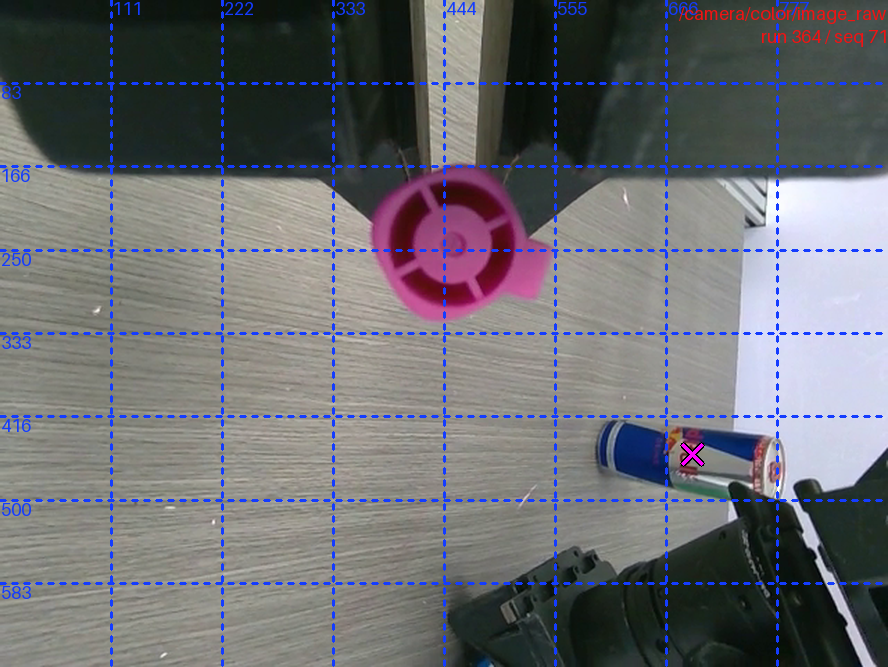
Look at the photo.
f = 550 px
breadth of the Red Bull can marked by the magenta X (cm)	4.8
